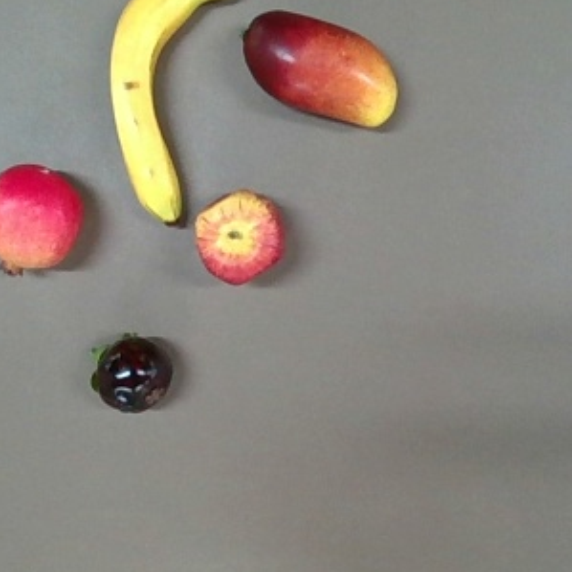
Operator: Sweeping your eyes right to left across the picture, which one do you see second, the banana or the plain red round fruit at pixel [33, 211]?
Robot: the plain red round fruit
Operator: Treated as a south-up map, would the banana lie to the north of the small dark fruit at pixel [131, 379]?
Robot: no
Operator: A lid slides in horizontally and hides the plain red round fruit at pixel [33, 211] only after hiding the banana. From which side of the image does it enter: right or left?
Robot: right
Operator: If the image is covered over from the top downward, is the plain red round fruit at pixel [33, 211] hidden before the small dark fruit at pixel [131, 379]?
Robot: yes
